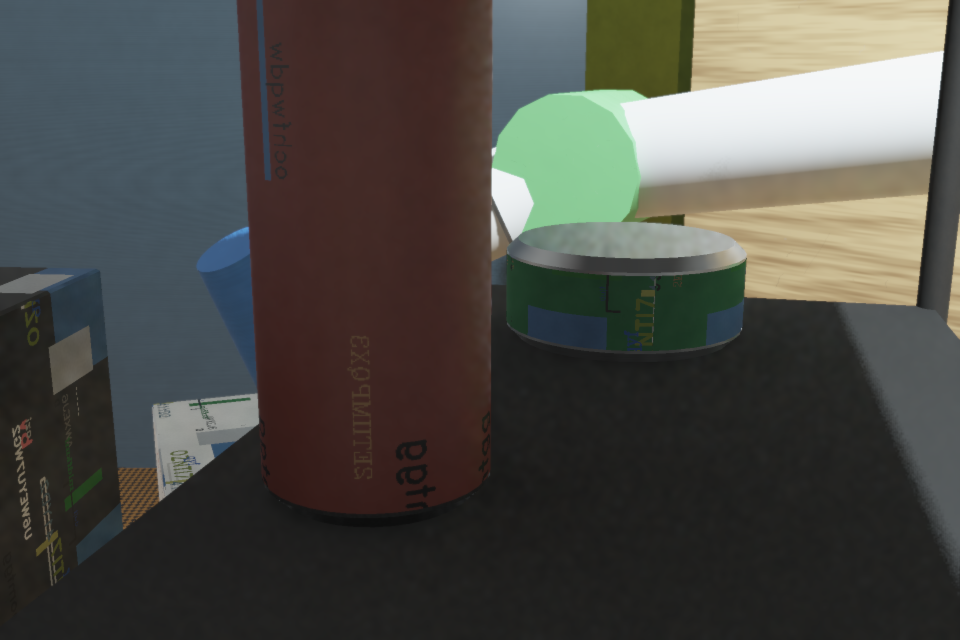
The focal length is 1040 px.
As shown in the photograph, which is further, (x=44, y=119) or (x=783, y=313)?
(x=44, y=119)

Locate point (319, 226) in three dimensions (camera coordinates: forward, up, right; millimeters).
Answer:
(205, 18, -32)

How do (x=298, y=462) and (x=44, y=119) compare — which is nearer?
(x=298, y=462)

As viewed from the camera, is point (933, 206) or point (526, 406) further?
point (933, 206)

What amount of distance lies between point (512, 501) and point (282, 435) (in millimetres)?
54

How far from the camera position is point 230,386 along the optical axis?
8.747 feet

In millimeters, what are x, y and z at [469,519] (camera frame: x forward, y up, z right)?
(228, -44, -2)

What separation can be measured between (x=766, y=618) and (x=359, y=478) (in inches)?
3.33

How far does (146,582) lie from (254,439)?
7.7cm

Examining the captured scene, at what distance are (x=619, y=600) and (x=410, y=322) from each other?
6.7cm

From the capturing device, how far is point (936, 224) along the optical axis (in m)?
0.41

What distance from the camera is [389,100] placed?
0.651 feet

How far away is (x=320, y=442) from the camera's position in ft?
0.71

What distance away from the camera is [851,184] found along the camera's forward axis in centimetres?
58.1

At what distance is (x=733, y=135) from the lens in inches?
23.93

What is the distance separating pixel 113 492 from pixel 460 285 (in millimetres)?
158

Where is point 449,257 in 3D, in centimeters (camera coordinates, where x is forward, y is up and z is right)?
(21.2, 1.3, -0.6)

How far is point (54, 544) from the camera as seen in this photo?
279 millimetres

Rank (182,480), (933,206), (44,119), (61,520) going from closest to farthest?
(61,520), (933,206), (182,480), (44,119)

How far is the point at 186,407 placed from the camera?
1.750 ft

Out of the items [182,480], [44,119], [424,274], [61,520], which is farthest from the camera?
[44,119]

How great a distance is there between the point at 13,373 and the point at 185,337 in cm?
246.1

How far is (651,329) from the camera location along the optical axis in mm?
338
